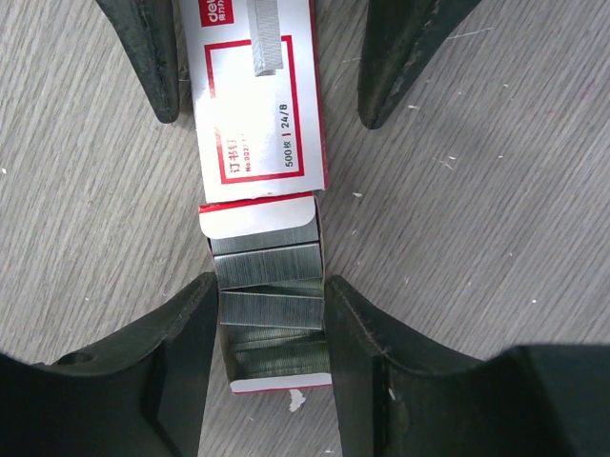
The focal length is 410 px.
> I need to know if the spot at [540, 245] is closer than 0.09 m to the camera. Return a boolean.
False
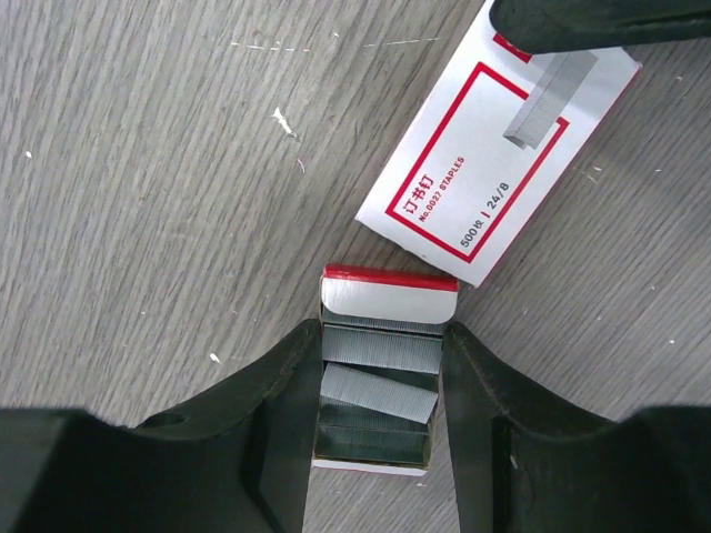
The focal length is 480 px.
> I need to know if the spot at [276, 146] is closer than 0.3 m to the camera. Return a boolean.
True
